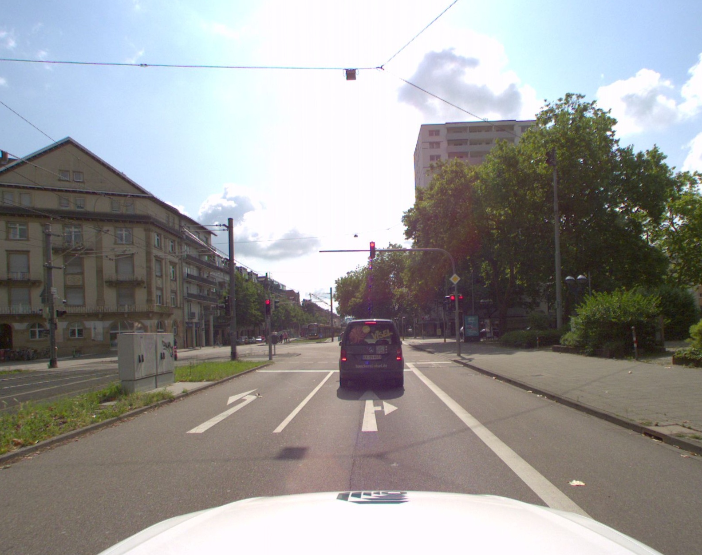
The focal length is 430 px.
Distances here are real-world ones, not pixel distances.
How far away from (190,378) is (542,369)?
10827 mm

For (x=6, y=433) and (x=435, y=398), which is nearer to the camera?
(x=6, y=433)

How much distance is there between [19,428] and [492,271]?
46674mm

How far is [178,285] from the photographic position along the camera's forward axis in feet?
197

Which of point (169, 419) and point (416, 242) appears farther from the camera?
point (416, 242)

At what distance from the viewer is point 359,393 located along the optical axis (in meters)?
10.2

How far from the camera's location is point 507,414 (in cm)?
723

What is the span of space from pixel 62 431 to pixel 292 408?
12.0 ft

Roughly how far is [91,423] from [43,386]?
8504 mm

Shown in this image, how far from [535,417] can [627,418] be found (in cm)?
135

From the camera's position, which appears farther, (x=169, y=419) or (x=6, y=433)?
(x=169, y=419)

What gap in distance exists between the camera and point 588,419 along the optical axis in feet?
22.0

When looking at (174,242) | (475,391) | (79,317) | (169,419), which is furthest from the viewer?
(174,242)

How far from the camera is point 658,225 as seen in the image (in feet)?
133

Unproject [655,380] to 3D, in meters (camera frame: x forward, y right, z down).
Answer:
(9.43, 7.01, 2.33)

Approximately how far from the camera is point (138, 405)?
834 cm

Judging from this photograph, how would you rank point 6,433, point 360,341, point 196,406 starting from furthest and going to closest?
point 360,341 > point 196,406 > point 6,433

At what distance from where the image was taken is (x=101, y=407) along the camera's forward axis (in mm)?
8355

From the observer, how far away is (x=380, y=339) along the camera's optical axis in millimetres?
10962

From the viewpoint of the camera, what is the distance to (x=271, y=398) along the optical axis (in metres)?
9.70

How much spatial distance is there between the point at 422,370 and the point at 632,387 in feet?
24.4

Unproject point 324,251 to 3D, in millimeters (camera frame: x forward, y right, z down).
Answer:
(22748, -1357, -1252)

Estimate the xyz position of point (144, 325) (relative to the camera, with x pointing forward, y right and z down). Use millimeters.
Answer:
(51626, -24365, 5781)
